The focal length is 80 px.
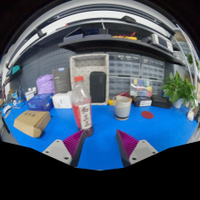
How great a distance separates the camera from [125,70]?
2.080 ft

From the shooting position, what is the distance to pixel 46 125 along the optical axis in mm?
364

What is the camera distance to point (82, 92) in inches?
10.22

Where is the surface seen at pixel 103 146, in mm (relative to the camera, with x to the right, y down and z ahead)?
(15, 193, 284)

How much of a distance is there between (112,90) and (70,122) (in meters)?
0.457

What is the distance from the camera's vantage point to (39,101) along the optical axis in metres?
0.429

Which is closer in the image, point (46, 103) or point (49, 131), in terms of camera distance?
point (49, 131)

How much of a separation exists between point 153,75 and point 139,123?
0.525m

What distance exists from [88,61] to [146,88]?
1.796 ft

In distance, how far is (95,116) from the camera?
48.7 cm

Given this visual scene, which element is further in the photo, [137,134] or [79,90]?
[137,134]

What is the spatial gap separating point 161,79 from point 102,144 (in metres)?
0.823

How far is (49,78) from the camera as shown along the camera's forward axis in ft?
2.048

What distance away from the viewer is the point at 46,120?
375 millimetres

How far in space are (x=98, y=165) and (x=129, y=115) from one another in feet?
1.223

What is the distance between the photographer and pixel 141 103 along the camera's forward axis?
0.586m

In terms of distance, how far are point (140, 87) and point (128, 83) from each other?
0.120 meters

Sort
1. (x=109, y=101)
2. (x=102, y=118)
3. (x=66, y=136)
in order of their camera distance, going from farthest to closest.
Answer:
(x=109, y=101) → (x=102, y=118) → (x=66, y=136)

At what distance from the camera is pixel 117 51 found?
64.3cm

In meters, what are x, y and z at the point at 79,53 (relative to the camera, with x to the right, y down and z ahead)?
(-0.215, -0.486, 0.691)

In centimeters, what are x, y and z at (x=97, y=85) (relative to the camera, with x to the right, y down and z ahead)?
(-2.0, -10.2, 55.3)

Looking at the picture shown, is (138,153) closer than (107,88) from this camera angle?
Yes

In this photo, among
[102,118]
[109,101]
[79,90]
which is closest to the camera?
[79,90]
